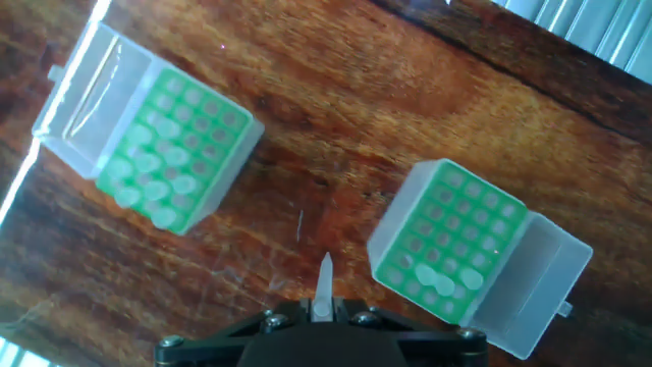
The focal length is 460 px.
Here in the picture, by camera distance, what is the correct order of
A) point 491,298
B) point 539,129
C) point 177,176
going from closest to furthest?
point 177,176, point 491,298, point 539,129

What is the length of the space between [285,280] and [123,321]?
0.643 feet

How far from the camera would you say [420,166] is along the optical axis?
1.612 ft

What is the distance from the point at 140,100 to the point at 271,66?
0.171 metres

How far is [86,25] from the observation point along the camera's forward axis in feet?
1.720

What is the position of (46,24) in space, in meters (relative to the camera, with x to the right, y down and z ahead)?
(-0.321, -0.175, 0.524)

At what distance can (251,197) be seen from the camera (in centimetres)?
53.4

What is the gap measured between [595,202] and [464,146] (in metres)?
0.166

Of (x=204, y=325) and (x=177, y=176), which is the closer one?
(x=177, y=176)

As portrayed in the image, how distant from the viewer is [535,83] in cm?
52.7

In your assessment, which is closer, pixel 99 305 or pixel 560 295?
pixel 560 295

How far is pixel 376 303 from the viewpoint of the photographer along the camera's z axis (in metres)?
0.541

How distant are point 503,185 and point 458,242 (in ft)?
0.547

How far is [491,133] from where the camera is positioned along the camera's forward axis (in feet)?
1.737

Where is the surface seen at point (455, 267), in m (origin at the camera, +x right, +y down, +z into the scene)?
(0.110, 0.077, 0.400)

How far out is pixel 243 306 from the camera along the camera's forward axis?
1.776 feet

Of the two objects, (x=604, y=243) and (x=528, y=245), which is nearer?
(x=528, y=245)

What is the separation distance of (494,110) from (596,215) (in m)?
0.170

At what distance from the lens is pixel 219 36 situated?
524mm

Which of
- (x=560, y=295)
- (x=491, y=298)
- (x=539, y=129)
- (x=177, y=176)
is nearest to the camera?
(x=177, y=176)

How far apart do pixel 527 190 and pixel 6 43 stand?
24.41 inches

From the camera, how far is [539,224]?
0.427 meters

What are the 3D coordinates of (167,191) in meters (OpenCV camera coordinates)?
(-0.139, 0.010, 0.396)
